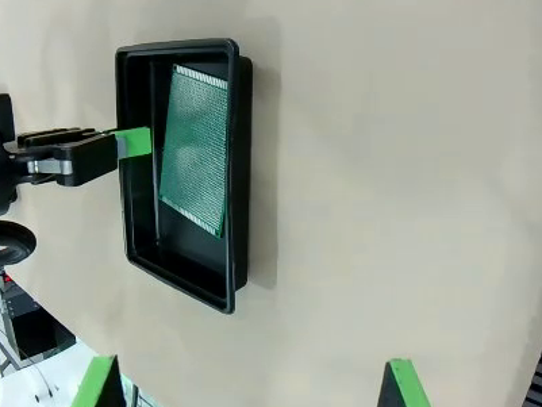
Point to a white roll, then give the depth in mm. I can't tell, because I don't see any white roll.
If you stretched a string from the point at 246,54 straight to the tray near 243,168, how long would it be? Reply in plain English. My estimate is 78 millimeters.
